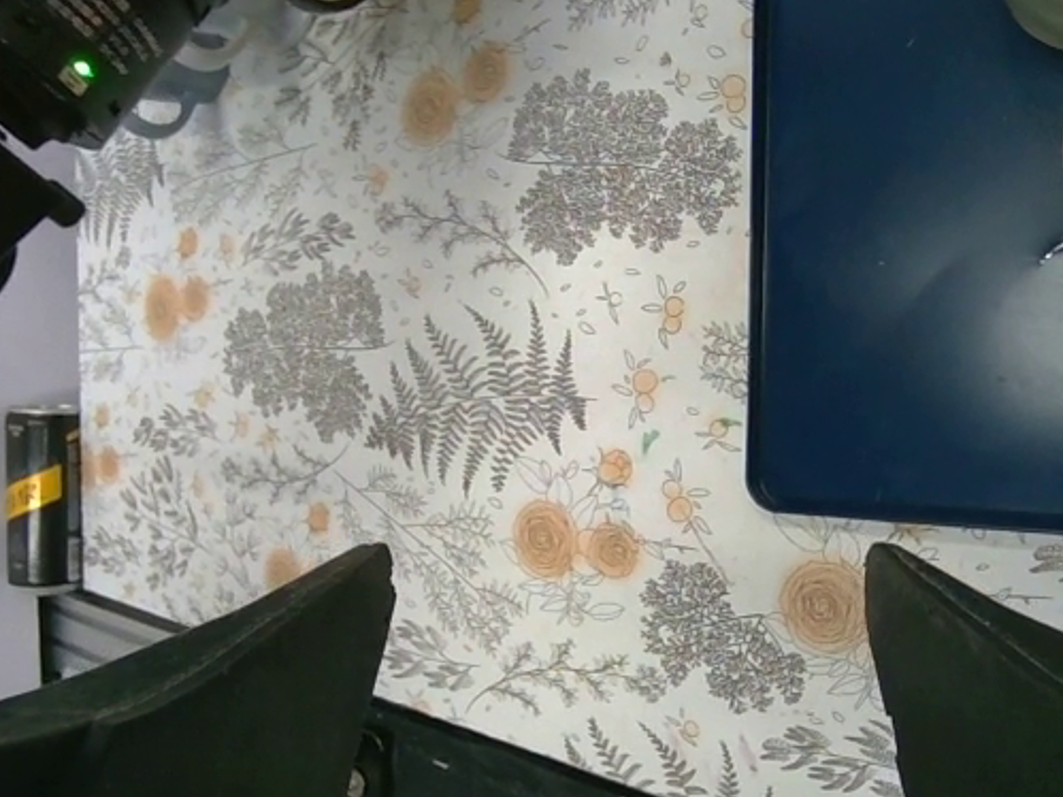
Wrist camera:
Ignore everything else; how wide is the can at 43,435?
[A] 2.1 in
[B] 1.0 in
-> [A]
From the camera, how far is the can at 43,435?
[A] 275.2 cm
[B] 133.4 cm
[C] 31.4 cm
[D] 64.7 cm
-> [D]
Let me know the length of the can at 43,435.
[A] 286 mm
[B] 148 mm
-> [B]
